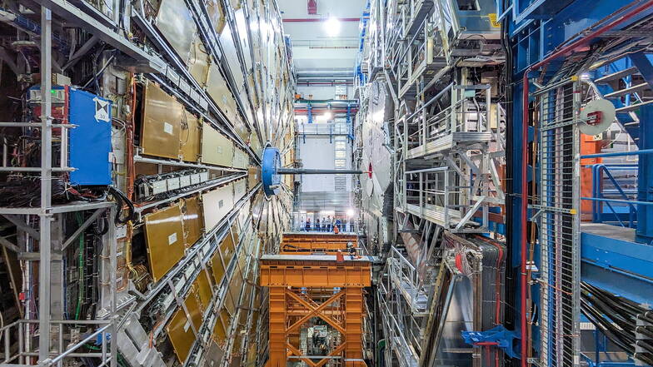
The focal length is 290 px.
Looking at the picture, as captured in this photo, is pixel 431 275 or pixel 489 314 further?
pixel 431 275

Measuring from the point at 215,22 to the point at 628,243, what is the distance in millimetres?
6976

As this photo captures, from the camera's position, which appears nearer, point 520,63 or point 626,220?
point 520,63

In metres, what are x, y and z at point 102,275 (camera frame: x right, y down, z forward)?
(-2.14, 0.89, 2.79)

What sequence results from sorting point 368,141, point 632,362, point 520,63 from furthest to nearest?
point 368,141 → point 632,362 → point 520,63

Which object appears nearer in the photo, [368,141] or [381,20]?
[381,20]

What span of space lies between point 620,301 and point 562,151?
219 centimetres

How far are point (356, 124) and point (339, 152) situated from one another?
408cm

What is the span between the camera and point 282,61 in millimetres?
14156

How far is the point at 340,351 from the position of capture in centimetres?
861

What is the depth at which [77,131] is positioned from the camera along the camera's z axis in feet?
7.87

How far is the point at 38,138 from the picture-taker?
252 centimetres

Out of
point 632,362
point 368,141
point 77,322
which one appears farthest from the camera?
point 368,141

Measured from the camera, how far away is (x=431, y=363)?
586 centimetres

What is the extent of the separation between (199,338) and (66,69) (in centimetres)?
424

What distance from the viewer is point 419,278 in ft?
23.2

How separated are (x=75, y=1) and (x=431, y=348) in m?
7.47

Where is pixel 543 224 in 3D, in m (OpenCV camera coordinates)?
(2.94, 0.55, 3.95)

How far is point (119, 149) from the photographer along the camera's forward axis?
9.75 ft

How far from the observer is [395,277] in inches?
303

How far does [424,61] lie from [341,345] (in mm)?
7711

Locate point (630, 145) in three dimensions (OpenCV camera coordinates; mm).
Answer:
(8546, -1076, 8172)

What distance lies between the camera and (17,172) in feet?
8.73
